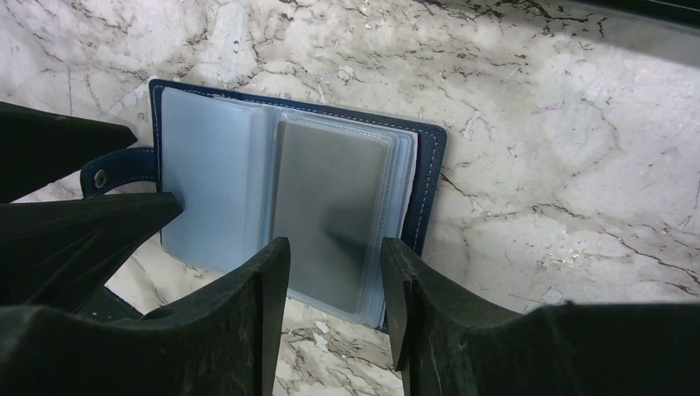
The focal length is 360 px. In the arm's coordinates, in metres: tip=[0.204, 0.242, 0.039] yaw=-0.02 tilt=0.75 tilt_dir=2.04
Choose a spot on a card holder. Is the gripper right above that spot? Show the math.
Card holder: pixel (314, 173)
Going straight down, the gripper lands at: (352, 232)
Offset right in the picture ~ -0.018 m
Offset up in the picture ~ 0.027 m
Picture right, in the arm's axes = (cos(yaw), sin(yaw)) = (cos(-0.02), sin(-0.02)) = (1.000, -0.020)
Picture up, in the arm's axes = (-sin(yaw), cos(yaw)) = (0.020, 1.000)
Move = offset right * picture right + offset up * picture up = -0.018 * (1.000, -0.020) + 0.027 * (0.020, 1.000) = (-0.017, 0.027) m
New position = tip + move = (0.204, 0.242) + (-0.017, 0.027) = (0.187, 0.269) m
Length of the move = sqrt((-0.017)**2 + 0.027**2) = 0.032 m
Lined up (within 0.02 m)? 0.032 >= 0.02, so no
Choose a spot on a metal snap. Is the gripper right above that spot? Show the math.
Metal snap: pixel (101, 176)
Going straight down, the gripper lands at: (352, 232)
Offset right in the picture ~ -0.126 m
Offset up in the picture ~ 0.022 m
Picture right, in the arm's axes = (cos(yaw), sin(yaw)) = (cos(-0.02), sin(-0.02)) = (1.000, -0.020)
Picture up, in the arm's axes = (-sin(yaw), cos(yaw)) = (0.020, 1.000)
Move = offset right * picture right + offset up * picture up = -0.126 * (1.000, -0.020) + 0.022 * (0.020, 1.000) = (-0.126, 0.025) m
New position = tip + move = (0.204, 0.242) + (-0.126, 0.025) = (0.078, 0.267) m
Length of the move = sqrt((-0.126)**2 + 0.025**2) = 0.128 m
Lined up (within 0.02 m)? 0.128 >= 0.02, so no
